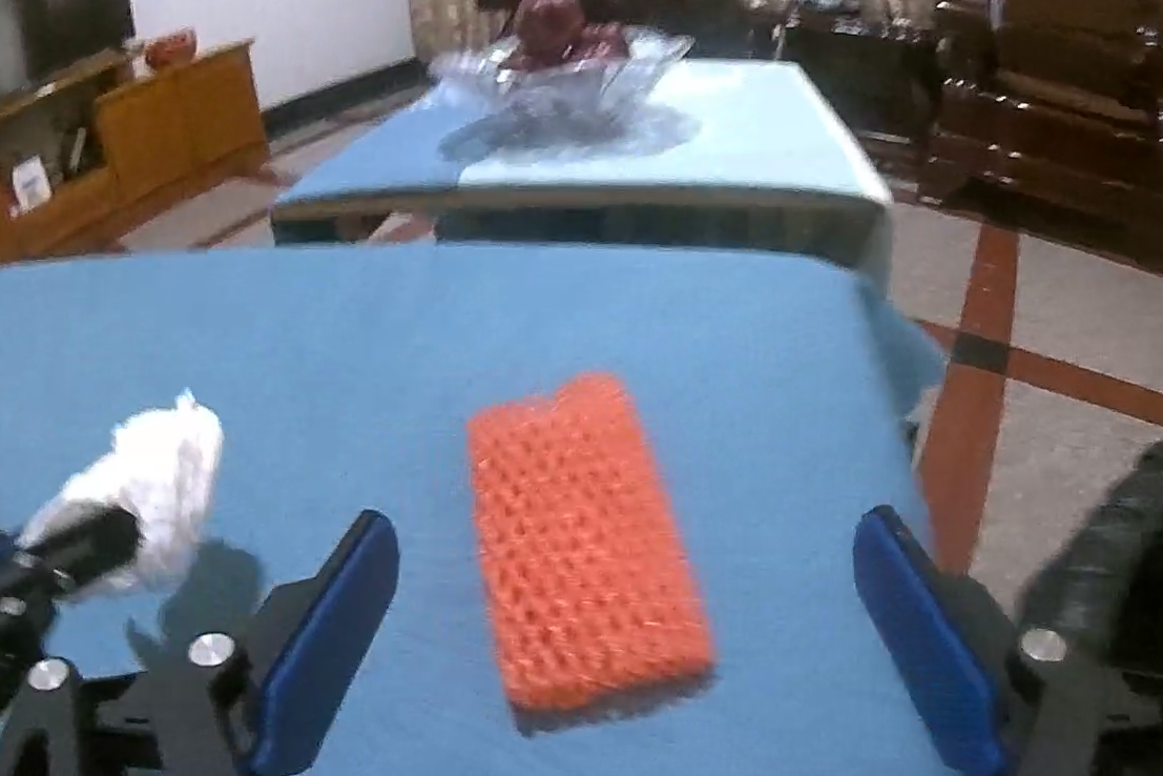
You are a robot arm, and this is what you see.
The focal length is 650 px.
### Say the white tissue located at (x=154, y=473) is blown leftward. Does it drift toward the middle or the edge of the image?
the edge

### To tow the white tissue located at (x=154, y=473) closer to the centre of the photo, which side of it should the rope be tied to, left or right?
right

